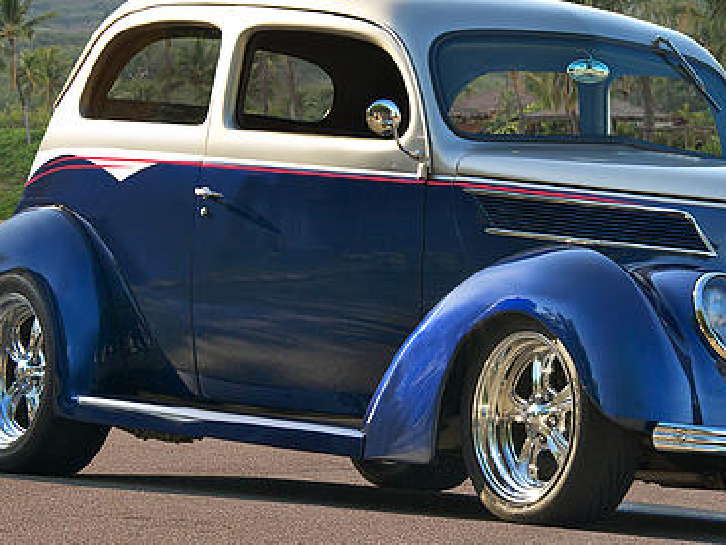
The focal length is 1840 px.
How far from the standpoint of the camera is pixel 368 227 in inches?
333

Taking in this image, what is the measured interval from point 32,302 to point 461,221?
2.84 metres

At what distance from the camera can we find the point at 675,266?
753 cm

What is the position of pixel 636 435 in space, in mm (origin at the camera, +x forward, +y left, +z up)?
(7373, -1102, -660)

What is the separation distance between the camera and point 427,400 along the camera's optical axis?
7860 millimetres

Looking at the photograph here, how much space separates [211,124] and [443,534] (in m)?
2.71

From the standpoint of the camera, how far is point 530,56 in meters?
8.92

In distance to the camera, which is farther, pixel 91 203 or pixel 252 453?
pixel 252 453

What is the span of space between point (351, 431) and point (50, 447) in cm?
232

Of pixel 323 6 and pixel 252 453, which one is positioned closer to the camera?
pixel 323 6

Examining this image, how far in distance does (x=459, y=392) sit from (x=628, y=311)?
3.41 feet

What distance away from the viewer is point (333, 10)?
9068 millimetres

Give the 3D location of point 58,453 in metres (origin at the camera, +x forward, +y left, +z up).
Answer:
(10.04, 1.62, -0.97)

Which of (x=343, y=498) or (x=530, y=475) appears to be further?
(x=343, y=498)

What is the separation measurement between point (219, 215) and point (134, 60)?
62.2 inches

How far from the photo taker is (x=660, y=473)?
298 inches

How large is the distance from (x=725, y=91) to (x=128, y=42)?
10.8 feet

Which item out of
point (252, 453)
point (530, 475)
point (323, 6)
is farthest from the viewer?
point (252, 453)

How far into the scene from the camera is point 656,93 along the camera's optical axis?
933cm

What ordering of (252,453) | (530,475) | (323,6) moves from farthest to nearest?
(252,453) > (323,6) > (530,475)

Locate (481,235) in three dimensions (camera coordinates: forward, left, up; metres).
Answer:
(8.12, -0.52, 0.17)

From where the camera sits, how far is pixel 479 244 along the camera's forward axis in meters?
8.10

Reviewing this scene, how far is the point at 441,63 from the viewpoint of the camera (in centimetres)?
863
